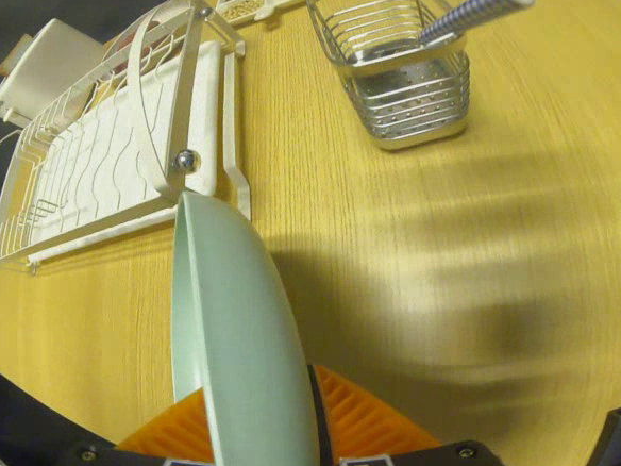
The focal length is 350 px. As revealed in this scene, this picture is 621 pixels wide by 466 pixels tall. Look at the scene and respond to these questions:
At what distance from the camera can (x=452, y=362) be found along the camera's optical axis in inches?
6.76

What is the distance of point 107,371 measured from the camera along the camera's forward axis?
27.8 cm

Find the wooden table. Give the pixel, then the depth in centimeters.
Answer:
(549, 264), 16.6 centimeters

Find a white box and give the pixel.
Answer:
(44, 71)

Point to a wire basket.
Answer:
(399, 66)

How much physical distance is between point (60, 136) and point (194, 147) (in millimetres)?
341

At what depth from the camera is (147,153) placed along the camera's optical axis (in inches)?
7.22

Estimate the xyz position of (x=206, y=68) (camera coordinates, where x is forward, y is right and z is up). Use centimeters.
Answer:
(32.6, -10.8, 20.5)

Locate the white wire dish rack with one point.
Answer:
(112, 146)

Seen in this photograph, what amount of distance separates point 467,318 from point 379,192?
0.108m

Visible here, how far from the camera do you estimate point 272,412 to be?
0.072 metres

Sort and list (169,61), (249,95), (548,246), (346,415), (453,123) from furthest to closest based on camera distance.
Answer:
1. (169,61)
2. (249,95)
3. (453,123)
4. (548,246)
5. (346,415)

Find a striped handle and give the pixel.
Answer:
(475, 9)

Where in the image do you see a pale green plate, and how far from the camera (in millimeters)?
[239, 347], 80 millimeters

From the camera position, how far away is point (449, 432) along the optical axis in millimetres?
155

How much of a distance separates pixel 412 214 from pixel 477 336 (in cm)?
9.4

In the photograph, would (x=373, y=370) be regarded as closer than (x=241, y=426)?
No

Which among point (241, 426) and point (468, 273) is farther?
point (468, 273)

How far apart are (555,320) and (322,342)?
0.468 feet

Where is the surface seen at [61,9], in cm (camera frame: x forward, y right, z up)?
(45.8, -54.0, 58.4)

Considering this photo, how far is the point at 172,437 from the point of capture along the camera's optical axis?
78 mm

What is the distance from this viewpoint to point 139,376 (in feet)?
0.853

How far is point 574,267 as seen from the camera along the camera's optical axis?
15.8 cm
